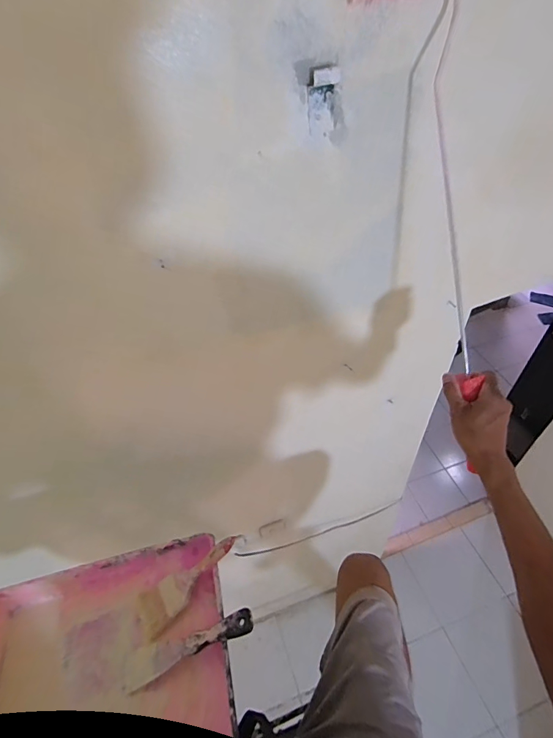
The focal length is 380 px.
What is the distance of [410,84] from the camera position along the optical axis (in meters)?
0.478

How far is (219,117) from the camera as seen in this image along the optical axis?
43.7cm

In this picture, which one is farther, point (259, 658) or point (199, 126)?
point (259, 658)

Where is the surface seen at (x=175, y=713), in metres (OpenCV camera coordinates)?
(-0.133, 0.453, 0.504)

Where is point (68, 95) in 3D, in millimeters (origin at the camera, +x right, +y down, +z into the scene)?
(-241, -316, 443)

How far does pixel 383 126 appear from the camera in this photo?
50.4 centimetres

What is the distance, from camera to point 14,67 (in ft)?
1.319

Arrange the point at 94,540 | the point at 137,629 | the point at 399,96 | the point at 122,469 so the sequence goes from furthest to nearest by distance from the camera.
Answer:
1. the point at 94,540
2. the point at 122,469
3. the point at 137,629
4. the point at 399,96

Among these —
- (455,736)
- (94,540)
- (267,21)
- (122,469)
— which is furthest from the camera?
(455,736)

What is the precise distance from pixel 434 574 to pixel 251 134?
2589 mm

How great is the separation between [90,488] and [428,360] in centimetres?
84.7

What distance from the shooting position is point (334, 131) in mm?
487

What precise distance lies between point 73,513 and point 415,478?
2294mm

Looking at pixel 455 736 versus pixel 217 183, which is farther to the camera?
pixel 455 736

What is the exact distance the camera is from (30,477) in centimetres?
82.2

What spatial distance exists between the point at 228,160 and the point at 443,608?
2.618 metres

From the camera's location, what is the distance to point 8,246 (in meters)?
0.490

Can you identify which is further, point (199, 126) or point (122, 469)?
point (122, 469)

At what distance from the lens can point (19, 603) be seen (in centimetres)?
62.9

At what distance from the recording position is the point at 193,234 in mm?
514

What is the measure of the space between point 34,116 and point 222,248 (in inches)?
9.94

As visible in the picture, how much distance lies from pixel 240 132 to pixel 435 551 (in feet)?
8.440

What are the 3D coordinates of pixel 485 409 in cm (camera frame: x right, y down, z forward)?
(25.9, 5.0, 47.6)
